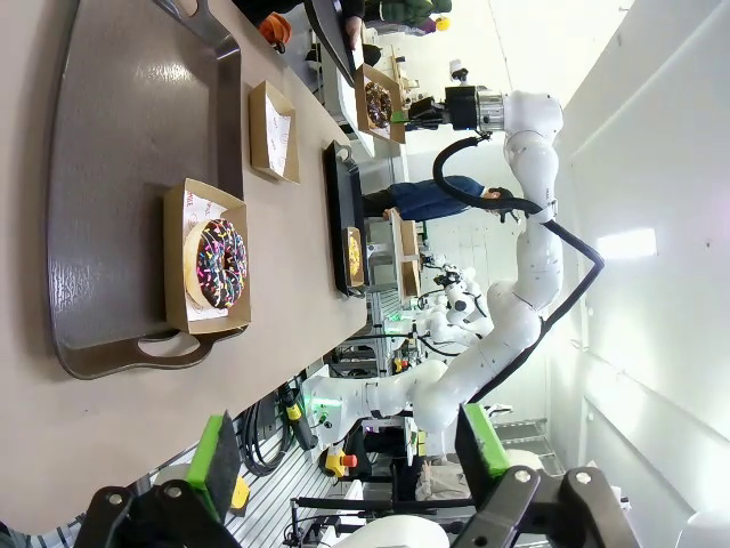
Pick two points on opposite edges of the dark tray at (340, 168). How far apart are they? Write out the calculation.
True span ~ 39.5 cm
Edge pixels: (339, 144), (353, 295)
Span in pixels = sqrt((353 - 339)**2 + (295 - 144)**2) = 152 px
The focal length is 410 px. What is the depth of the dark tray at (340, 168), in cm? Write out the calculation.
Depth = focal length * true span / span in pixels = 410 * 39.5 / 152 = 106.5 cm
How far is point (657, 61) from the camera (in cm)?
176.9
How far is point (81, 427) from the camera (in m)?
0.244
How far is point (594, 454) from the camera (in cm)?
337.2
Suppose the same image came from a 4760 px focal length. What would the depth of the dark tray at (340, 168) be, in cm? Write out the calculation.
Depth = focal length * true span / span in pixels = 4760 * 39.5 / 152 = 1237.0 cm
